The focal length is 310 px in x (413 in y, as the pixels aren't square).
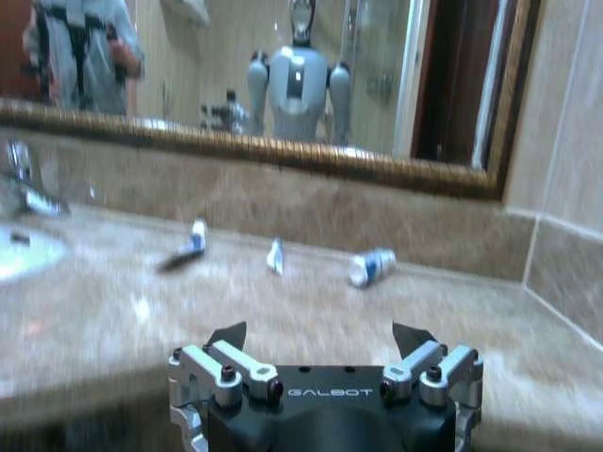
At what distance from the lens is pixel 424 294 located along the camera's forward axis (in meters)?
0.571

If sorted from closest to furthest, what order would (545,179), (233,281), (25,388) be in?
(25,388) → (233,281) → (545,179)

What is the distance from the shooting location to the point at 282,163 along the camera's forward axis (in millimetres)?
685

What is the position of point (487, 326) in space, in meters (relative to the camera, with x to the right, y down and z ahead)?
(0.297, 0.114, 0.494)

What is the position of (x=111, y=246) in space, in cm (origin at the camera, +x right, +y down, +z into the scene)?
(-36.4, 2.0, 58.3)

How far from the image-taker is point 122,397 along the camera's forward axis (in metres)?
0.314

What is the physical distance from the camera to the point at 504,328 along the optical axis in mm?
492

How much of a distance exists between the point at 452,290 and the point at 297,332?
0.353 m

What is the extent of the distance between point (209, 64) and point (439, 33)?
2100mm

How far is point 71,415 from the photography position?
0.303 meters

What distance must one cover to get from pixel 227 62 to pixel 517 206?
109.35 inches

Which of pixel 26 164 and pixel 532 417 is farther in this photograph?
pixel 26 164

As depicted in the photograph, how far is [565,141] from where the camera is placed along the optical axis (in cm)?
60.8

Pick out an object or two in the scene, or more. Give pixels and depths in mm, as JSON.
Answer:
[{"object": "tube", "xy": [371, 266], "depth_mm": 567}]

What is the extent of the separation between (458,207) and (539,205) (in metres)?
0.171

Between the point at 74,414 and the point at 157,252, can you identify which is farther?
the point at 157,252

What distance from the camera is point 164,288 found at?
1.551 ft

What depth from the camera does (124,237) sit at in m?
0.628
